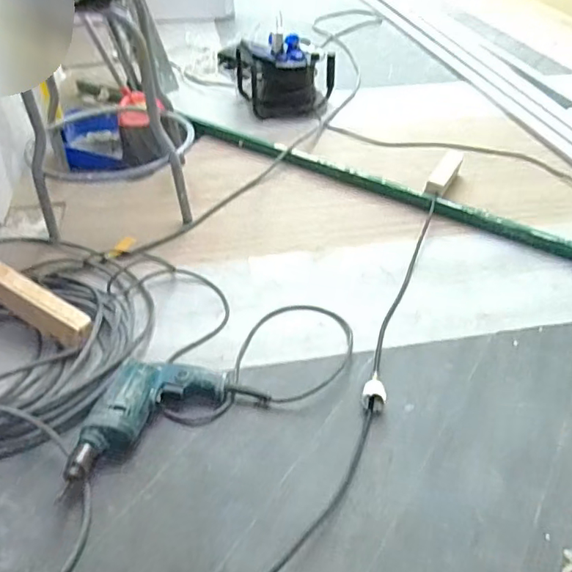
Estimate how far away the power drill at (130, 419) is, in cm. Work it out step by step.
Edge pixels: (63, 474), (226, 376)
Actual size ≈ 27.6 cm
Size in the image = √((226 - 63)² + (474 - 376)²) = 190 px
Focal length ≈ 540 px
Distance from the camera = focal length · actual size / size in the image = 540 · 27.6 / 190 = 78.4 cm
